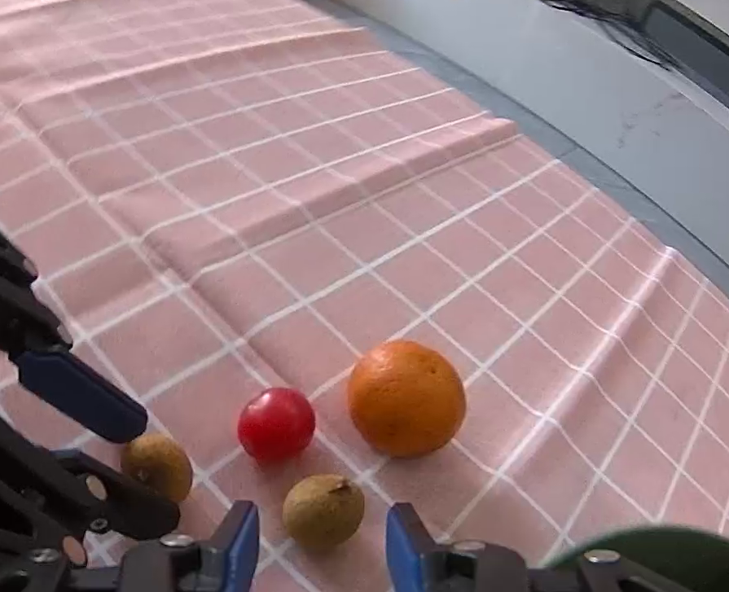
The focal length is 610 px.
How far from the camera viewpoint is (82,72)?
0.376 m

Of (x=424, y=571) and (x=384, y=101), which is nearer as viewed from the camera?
(x=424, y=571)

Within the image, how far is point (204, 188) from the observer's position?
318mm

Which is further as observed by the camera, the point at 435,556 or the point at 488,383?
the point at 488,383

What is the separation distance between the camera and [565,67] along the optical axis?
1.501 metres

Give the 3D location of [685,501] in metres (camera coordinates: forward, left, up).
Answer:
(0.267, -0.165, -0.099)

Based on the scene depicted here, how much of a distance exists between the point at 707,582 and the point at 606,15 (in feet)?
5.916

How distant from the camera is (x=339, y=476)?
20.0 cm

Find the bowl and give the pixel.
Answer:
(636, 549)

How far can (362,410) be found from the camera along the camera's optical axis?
0.730 ft

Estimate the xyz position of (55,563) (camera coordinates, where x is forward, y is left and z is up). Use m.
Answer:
(0.079, 0.048, -0.040)

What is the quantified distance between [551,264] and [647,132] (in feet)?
4.262

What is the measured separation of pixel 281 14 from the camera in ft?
1.782

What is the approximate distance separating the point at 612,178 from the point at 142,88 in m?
1.382

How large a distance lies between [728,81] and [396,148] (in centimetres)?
158.4

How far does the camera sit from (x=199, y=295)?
0.866ft

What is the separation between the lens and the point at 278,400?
0.214 meters

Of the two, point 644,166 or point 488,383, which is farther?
point 644,166
